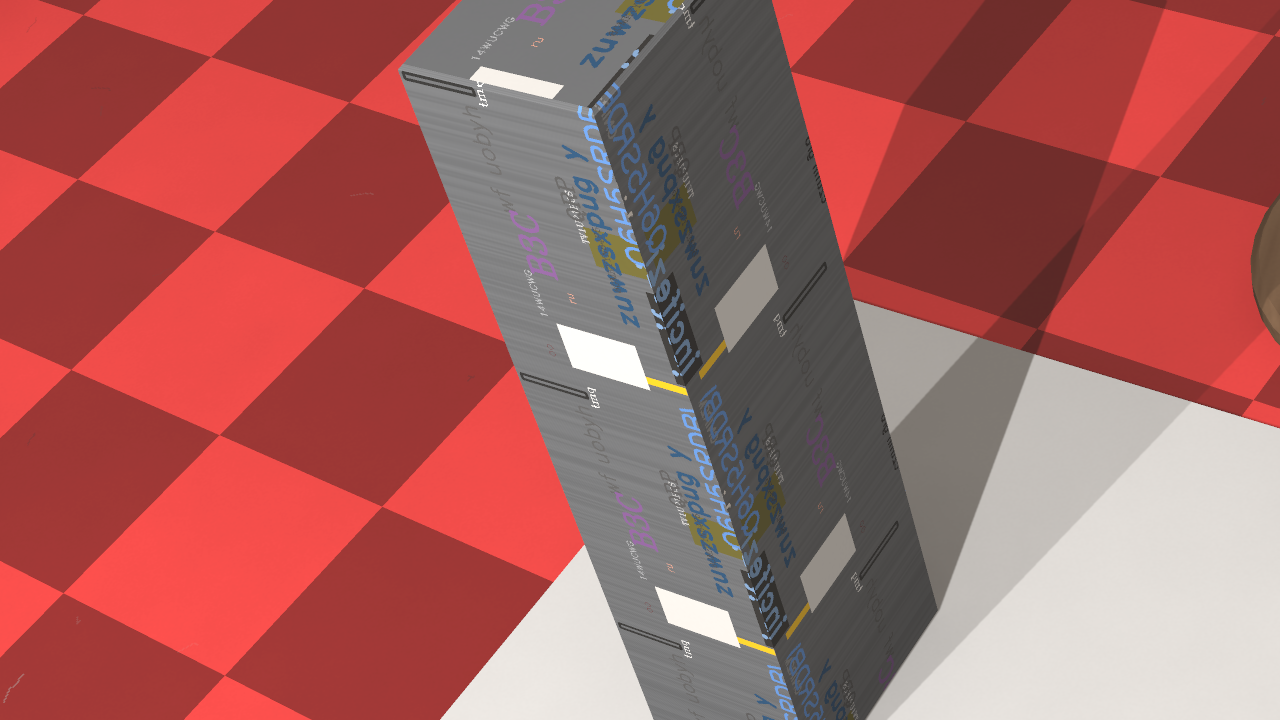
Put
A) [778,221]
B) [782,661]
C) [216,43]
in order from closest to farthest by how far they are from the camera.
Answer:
[778,221] → [782,661] → [216,43]

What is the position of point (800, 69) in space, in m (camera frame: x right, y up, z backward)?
(0.041, 0.074, -0.720)

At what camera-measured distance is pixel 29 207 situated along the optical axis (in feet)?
2.493

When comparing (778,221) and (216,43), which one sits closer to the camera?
(778,221)

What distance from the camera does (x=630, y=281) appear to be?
1.532ft

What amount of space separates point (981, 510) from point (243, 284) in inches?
8.39

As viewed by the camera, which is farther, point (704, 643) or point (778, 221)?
point (704, 643)

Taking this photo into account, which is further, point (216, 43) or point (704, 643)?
point (216, 43)

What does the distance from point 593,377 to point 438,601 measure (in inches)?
5.47

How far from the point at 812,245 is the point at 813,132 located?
0.659 feet

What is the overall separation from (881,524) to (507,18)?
14.2cm

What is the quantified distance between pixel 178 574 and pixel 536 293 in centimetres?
19.2

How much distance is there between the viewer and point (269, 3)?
0.800 meters

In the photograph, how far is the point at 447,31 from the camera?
0.464 m

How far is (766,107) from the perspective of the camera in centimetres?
48.0

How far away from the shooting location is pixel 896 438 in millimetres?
619

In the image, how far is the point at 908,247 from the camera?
66.3 cm

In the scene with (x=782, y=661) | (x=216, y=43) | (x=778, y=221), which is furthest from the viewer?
(x=216, y=43)

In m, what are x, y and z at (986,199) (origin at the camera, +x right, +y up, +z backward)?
(0.081, 0.038, -0.668)

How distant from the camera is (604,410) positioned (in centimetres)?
50.1

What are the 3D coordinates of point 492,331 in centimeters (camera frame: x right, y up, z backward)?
(-3.5, 0.7, -67.8)

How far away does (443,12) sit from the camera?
0.776m
